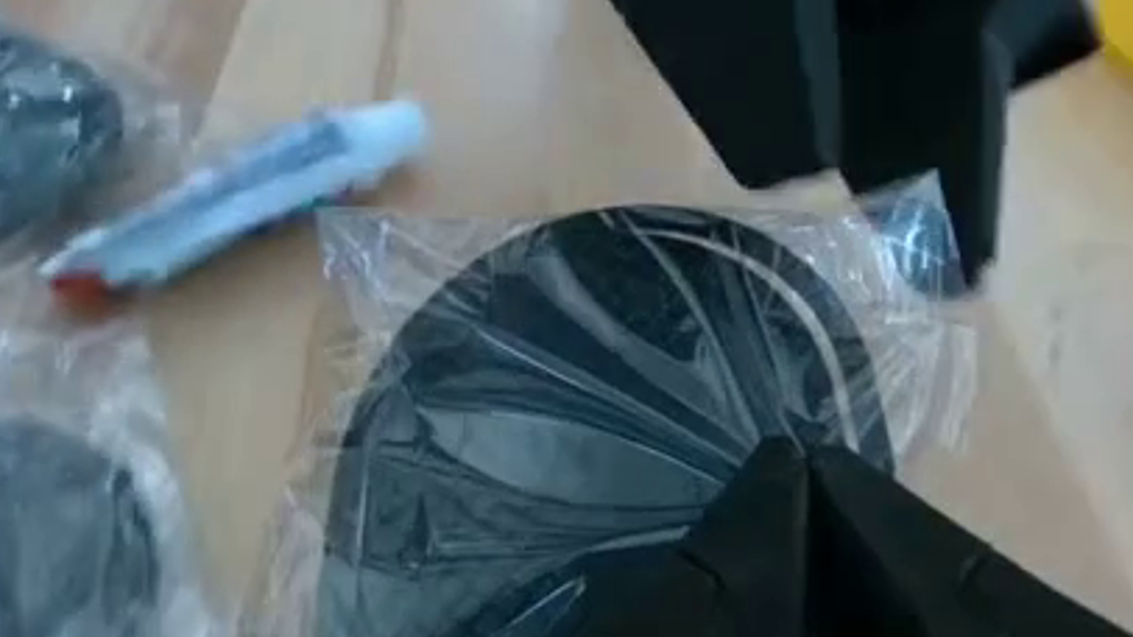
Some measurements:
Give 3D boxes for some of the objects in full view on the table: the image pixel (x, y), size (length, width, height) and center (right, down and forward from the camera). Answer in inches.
- toothpaste tube: [322, 157], [3.6, 0.7, 0.8], [-2.8, -1.1, 9.0] in

